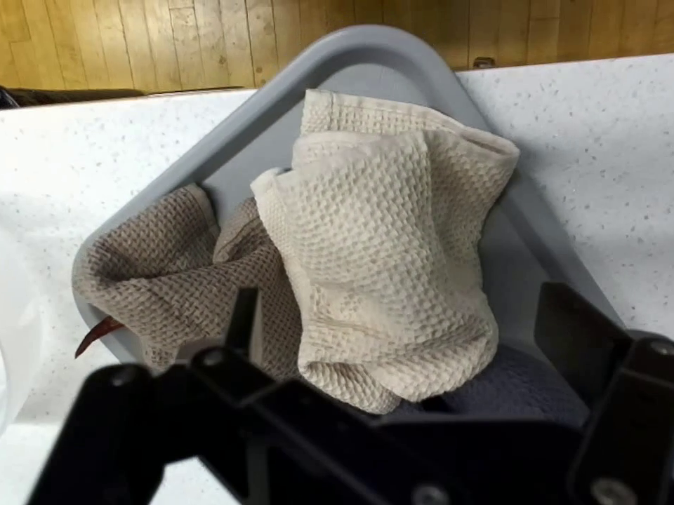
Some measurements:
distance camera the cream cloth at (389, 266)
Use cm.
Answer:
Approximately 25.9cm.
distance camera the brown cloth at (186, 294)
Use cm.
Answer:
Approximately 28.4cm.
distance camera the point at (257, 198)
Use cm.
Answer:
Approximately 31.3cm.
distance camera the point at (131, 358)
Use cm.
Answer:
Approximately 37.5cm.
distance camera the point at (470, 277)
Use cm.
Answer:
Approximately 31.5cm.
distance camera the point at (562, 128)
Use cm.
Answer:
Approximately 31.0cm.
